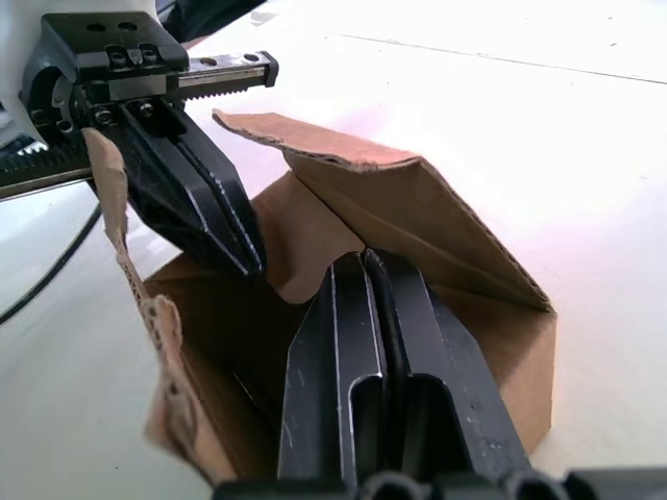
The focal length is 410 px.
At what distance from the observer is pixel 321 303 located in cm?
7.3

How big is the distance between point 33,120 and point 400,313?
0.472 feet

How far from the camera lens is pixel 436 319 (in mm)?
70

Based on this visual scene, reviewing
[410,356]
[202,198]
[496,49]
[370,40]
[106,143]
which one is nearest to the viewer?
[410,356]

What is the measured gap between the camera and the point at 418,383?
60mm

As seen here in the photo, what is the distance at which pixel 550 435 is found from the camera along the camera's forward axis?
0.11 meters

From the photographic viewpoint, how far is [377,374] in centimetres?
6.0

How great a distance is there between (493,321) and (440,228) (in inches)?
0.99

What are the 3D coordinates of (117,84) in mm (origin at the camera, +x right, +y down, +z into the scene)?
(-67, -51, 127)

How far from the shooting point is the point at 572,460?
0.11 meters

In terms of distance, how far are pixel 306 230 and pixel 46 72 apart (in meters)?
0.10

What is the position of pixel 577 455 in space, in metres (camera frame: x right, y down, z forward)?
(0.066, 0.056, 0.108)

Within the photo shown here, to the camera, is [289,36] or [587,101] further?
[289,36]

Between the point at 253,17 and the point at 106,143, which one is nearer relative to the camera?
the point at 106,143

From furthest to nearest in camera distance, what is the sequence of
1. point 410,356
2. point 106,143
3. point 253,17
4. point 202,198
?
point 253,17 > point 202,198 > point 106,143 > point 410,356

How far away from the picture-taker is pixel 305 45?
418mm

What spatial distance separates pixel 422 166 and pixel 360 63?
307 millimetres

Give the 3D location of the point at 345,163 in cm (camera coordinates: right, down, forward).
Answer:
(0.2, -1.5, 7.4)

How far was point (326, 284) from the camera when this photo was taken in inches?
3.06

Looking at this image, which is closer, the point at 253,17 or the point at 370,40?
the point at 370,40

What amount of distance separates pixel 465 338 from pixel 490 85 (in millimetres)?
233

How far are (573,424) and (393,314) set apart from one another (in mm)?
82

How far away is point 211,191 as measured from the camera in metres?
0.12
